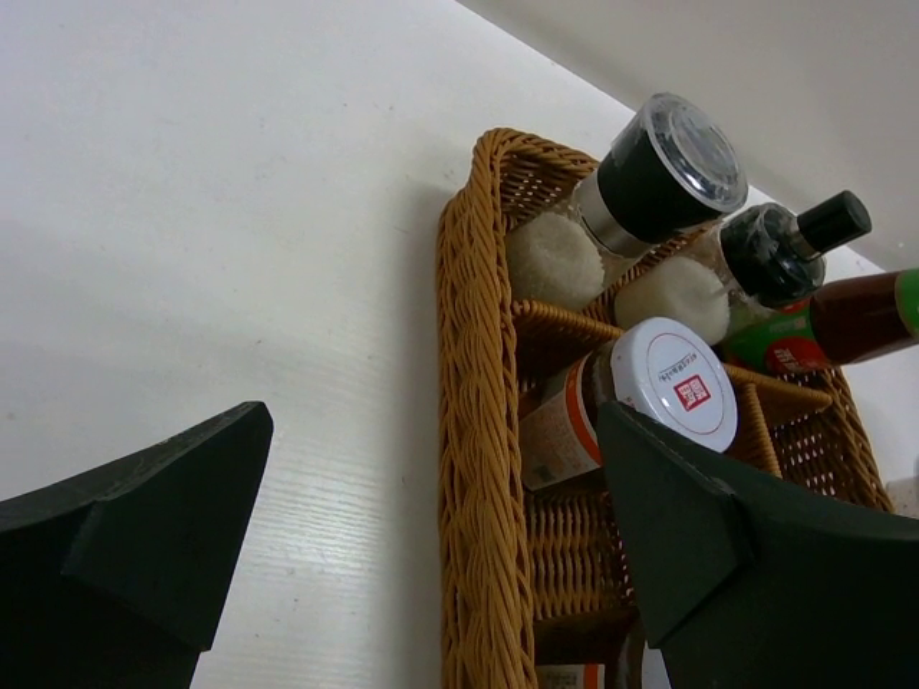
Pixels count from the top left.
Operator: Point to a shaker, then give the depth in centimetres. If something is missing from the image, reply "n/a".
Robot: (654, 172), 23.5cm
